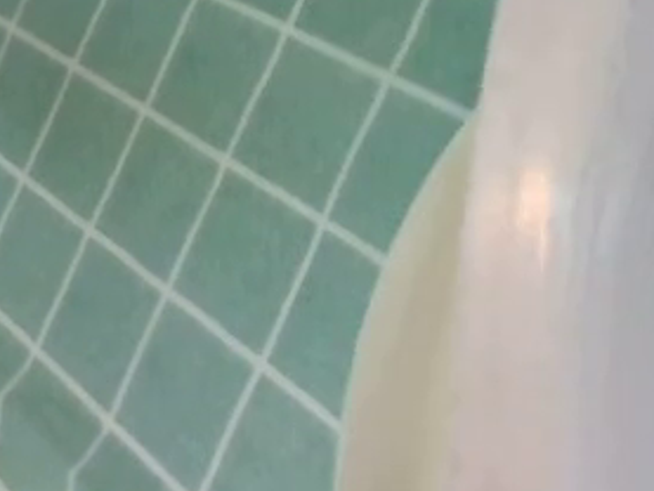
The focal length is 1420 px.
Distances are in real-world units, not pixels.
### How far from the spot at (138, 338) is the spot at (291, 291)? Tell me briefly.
63 millimeters or so.

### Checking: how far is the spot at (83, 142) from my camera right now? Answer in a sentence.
It's about 457 millimeters away.

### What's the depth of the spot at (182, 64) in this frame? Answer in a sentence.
I'd say 429 millimeters.

